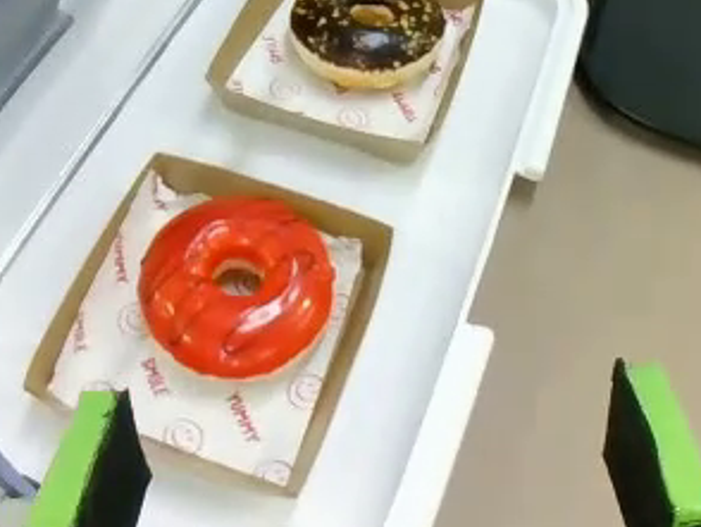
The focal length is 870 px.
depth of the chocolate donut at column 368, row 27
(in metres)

It's about 0.494 metres away.

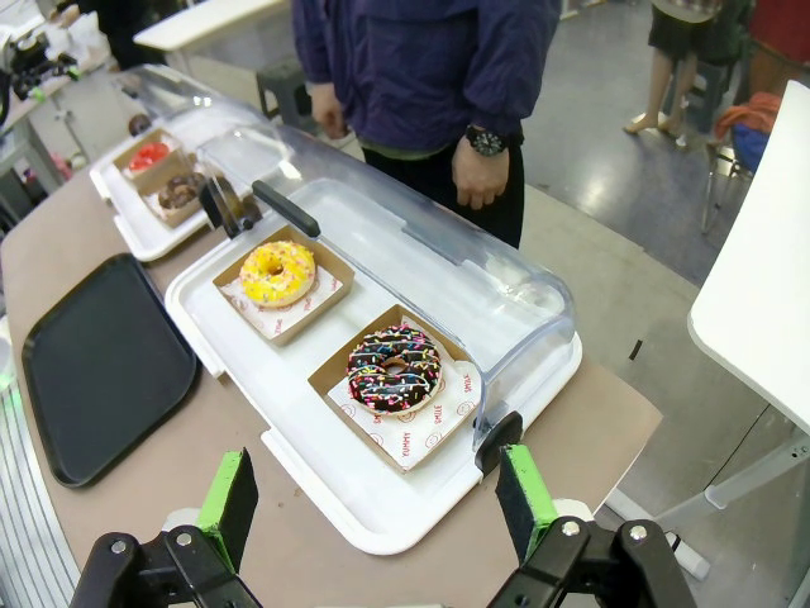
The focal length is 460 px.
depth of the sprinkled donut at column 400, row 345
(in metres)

It's about 0.452 metres away.

